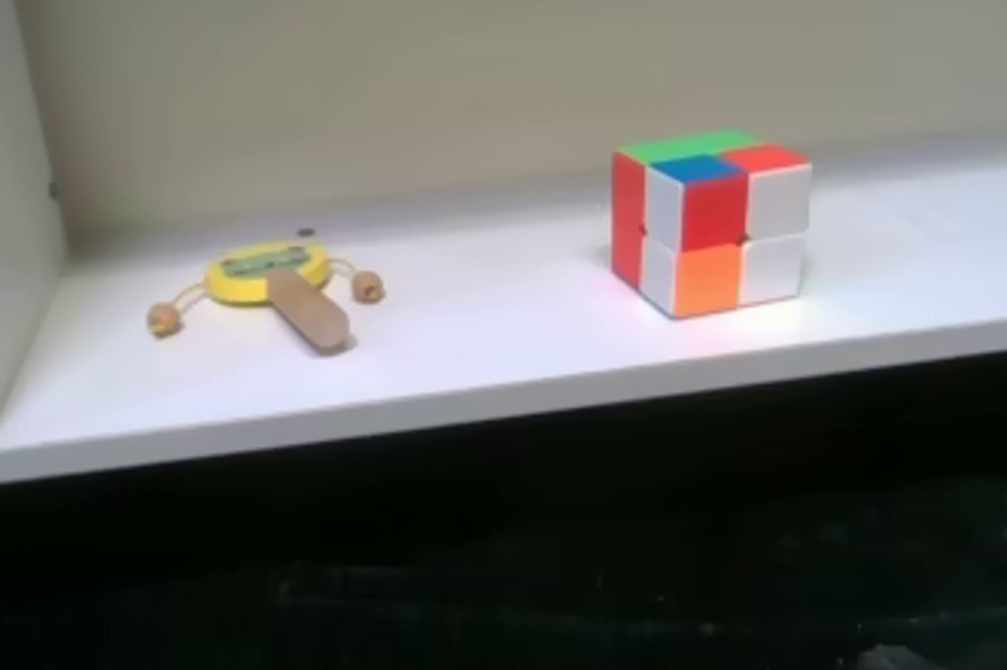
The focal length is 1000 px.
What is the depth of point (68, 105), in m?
0.469
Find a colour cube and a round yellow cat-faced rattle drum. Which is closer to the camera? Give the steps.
Colour cube: at (713, 190), depth ≈ 32.9 cm
Round yellow cat-faced rattle drum: at (272, 275), depth ≈ 40.5 cm
Compare the depths: 32.9 < 40.5
Answer: colour cube
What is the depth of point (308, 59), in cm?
47.2
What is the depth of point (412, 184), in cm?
50.5
